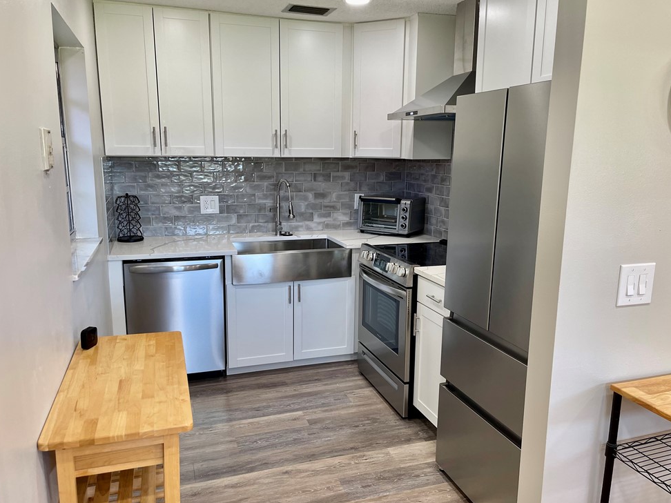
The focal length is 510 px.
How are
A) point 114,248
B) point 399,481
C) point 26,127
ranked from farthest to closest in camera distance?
point 114,248, point 399,481, point 26,127

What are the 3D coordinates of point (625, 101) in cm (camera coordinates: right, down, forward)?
(82, -43, 144)

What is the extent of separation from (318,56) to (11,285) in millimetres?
2800

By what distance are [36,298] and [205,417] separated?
1763 millimetres

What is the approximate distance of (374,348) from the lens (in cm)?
325

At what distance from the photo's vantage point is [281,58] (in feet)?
11.2

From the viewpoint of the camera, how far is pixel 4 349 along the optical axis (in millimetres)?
1048

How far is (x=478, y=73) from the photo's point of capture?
7.84 feet

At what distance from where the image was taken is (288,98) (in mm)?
3475

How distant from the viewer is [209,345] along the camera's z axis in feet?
10.9

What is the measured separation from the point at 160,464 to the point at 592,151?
5.07ft

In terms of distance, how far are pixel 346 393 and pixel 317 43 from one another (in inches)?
92.1

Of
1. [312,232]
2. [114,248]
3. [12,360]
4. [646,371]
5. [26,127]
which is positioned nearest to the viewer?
[12,360]

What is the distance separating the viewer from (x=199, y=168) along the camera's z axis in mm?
3675

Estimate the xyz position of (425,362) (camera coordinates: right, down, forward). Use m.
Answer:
(0.48, 0.59, 2.69)

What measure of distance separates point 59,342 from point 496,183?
1597mm

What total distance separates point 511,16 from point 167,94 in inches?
83.5

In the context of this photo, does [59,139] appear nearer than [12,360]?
No

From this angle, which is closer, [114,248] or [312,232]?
[114,248]

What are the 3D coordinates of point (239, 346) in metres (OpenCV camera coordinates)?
(-0.64, 0.63, 3.37)

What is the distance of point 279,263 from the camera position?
3.29 meters

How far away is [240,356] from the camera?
3.39m
